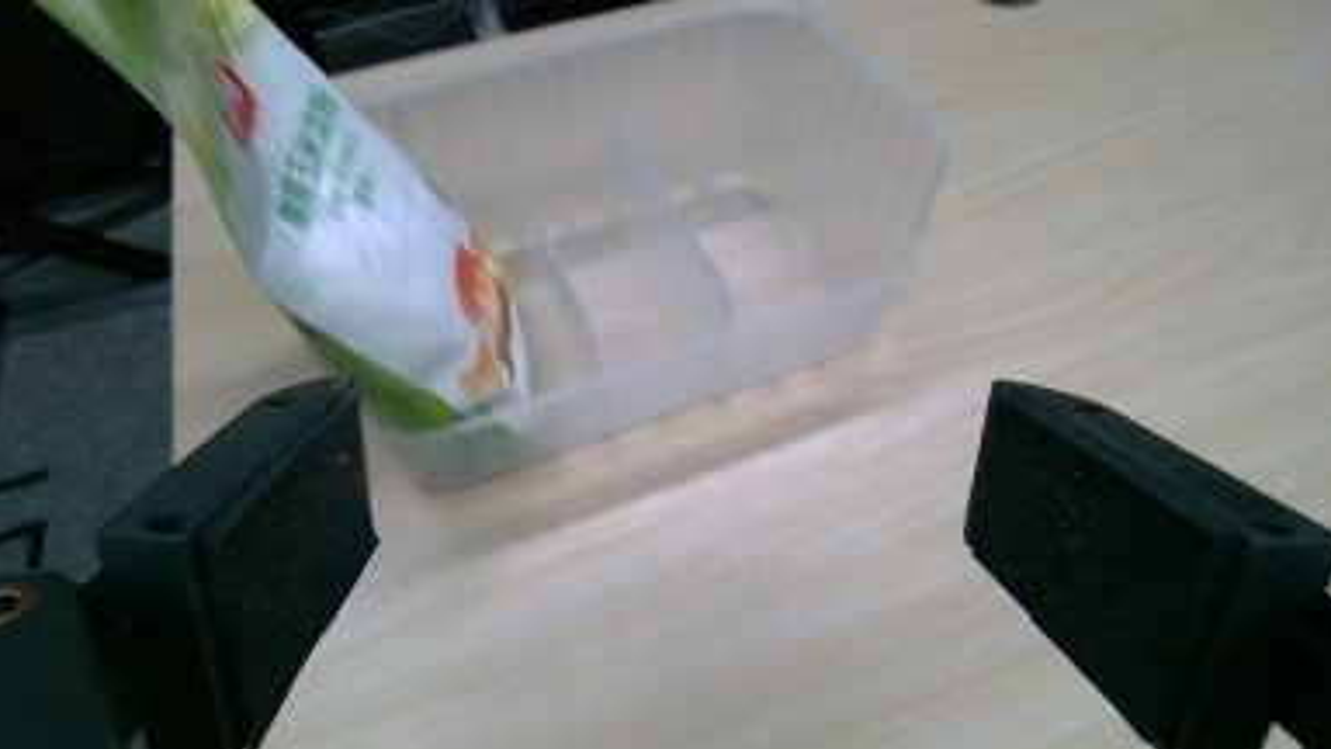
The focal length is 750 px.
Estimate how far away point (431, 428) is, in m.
0.26
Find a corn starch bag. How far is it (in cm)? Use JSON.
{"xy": [376, 268], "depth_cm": 23.0}
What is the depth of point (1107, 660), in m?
0.08
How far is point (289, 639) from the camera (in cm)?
8.0
